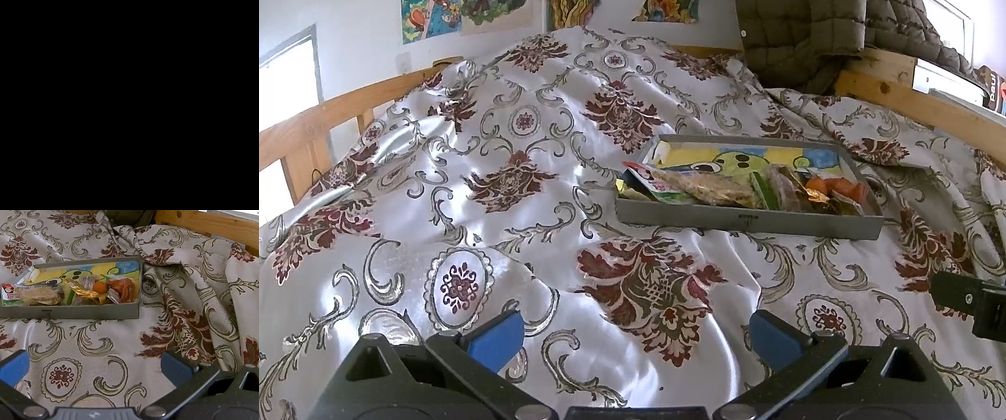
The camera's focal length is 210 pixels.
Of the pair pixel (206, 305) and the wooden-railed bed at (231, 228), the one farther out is the wooden-railed bed at (231, 228).
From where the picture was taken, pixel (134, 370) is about 11.2 inches away.
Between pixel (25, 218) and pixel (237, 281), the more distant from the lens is pixel (25, 218).
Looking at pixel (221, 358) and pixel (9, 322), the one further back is pixel (9, 322).
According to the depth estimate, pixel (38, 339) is 13.5 inches from the camera.
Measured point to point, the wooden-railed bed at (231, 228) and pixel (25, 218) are 30.7 inches apart.
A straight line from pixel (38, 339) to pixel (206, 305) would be 11.4 inches long.
